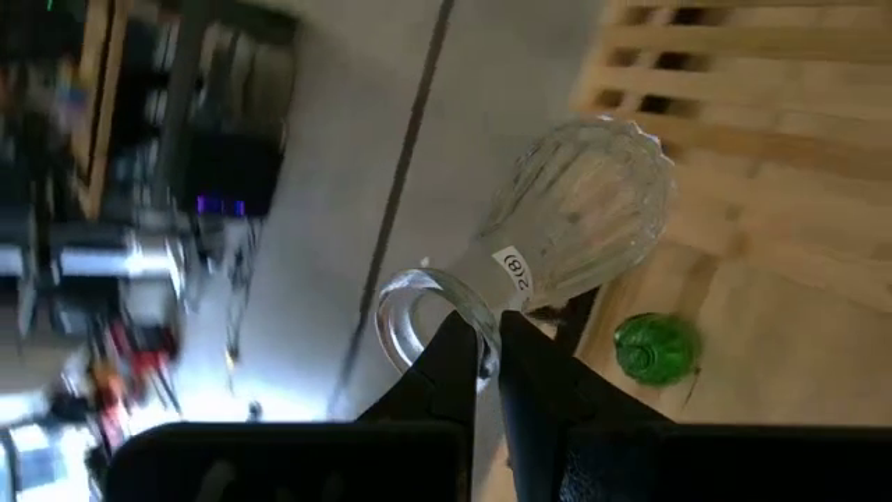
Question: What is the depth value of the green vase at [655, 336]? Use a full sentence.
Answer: Along the camera's viewing axis, the green vase at [655, 336] is 38.3 cm out.

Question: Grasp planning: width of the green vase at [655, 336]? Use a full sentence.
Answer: Side to side, the width of the green vase at [655, 336] is about 7.0 cm.

